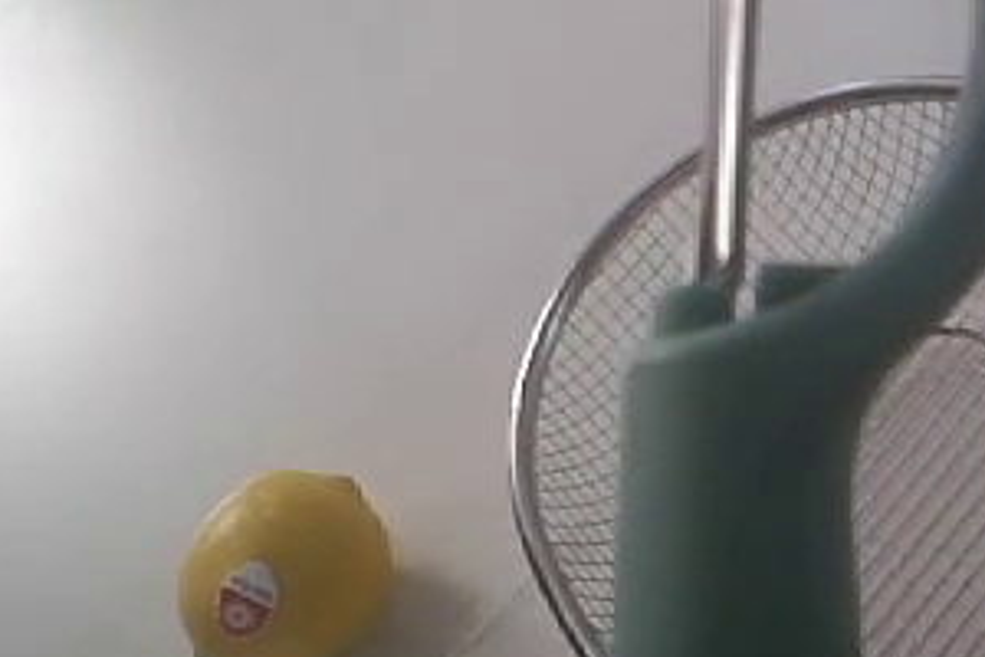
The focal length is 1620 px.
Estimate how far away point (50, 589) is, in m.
0.551
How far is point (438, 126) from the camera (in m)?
0.612
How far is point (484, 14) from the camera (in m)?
0.636
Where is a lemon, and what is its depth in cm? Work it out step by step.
Position in the image: (284, 576)
Edges: (182, 574), (392, 574)
Span in pixels = 392 - 182 = 210 px
Actual span ≈ 5.9 cm
Depth = focal length · actual span / span in pixels = 1620 · 5.9 / 210 = 45.5 cm
